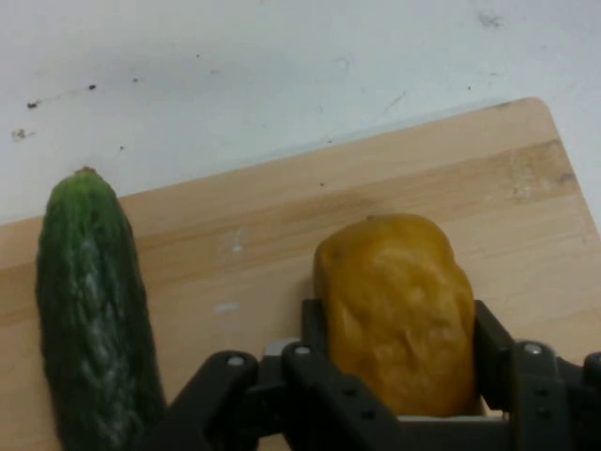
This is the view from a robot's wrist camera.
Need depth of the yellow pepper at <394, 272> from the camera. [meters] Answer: 0.159m
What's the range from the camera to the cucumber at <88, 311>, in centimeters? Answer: 17.6cm
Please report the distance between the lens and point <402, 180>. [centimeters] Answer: 21.6cm
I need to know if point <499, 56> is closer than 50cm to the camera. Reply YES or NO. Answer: YES
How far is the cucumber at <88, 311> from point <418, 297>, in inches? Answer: 3.9in
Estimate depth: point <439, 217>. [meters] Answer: 0.212m
